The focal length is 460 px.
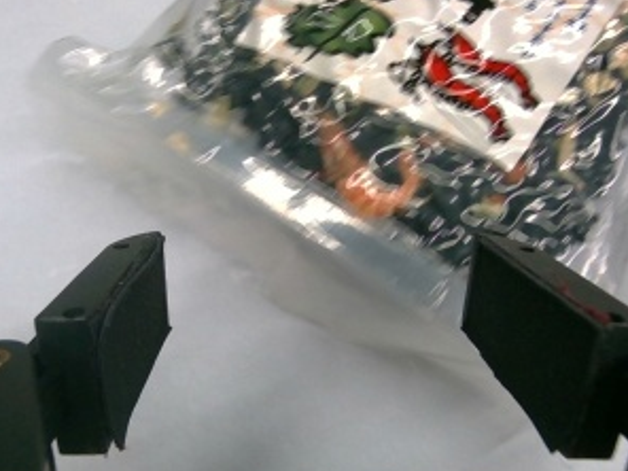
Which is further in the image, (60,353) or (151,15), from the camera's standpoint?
(151,15)

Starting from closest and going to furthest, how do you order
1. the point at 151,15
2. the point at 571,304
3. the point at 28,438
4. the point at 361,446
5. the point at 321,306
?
the point at 28,438
the point at 571,304
the point at 361,446
the point at 321,306
the point at 151,15

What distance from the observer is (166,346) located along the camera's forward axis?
0.139 meters

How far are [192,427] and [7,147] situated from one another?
12.9 cm

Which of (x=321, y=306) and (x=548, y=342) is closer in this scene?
(x=548, y=342)

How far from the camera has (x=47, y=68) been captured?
19.4 centimetres

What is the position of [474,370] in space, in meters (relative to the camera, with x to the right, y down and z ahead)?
(0.050, 0.043, 0.151)

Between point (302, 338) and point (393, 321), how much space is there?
1.22 inches

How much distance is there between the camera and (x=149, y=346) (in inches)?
3.31

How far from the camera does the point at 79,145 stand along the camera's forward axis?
6.86 inches

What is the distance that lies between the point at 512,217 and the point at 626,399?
8.6 cm

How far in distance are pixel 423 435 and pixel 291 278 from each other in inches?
2.47

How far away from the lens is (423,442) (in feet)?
0.449

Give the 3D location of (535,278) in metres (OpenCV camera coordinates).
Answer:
(0.036, 0.007, 0.078)

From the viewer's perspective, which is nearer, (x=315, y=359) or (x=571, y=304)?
(x=571, y=304)

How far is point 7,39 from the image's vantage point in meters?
0.200

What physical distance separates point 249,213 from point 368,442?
0.280 ft

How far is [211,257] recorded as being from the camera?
0.517 feet

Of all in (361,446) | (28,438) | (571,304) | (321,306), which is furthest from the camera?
(321,306)

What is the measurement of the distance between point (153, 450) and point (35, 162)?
11.6 cm

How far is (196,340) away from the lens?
141 millimetres

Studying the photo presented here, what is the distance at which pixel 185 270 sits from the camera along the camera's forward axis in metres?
0.153

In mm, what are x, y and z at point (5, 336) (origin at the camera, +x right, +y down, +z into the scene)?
(-95, 31, 132)
